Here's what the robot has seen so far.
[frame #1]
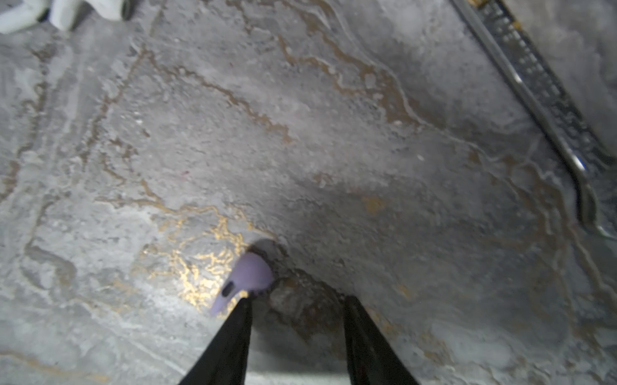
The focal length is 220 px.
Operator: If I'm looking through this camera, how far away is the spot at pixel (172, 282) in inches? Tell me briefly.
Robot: About 3.9 in from the camera.
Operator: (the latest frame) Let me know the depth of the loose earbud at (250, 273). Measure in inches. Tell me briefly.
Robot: Somewhere near 3.8 in.
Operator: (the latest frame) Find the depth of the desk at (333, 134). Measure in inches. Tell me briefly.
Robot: Approximately 3.7 in.
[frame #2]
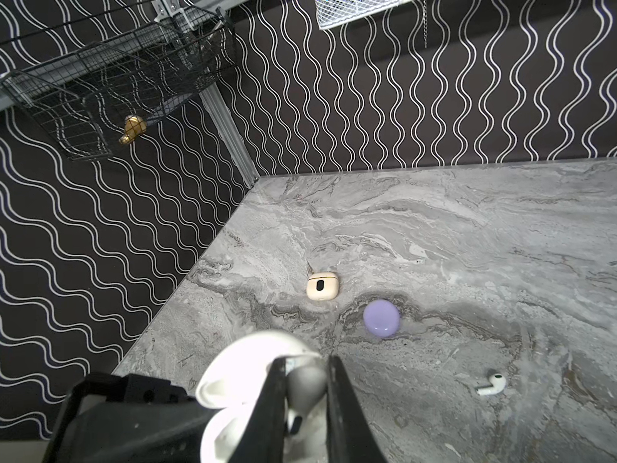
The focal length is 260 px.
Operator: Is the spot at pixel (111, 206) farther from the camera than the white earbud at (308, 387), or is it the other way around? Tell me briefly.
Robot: I'd go with the spot at pixel (111, 206).
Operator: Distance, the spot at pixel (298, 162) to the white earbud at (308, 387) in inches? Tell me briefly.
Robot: I get 28.0 in.
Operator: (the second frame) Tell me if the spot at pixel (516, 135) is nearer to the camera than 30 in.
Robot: yes
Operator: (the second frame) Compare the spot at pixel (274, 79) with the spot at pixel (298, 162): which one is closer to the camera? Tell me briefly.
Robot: That's the spot at pixel (274, 79).
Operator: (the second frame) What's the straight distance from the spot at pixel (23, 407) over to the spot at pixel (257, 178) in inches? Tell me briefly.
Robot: Estimated: 26.1 in.
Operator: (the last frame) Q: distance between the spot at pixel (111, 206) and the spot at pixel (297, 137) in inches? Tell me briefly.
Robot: 17.5 in
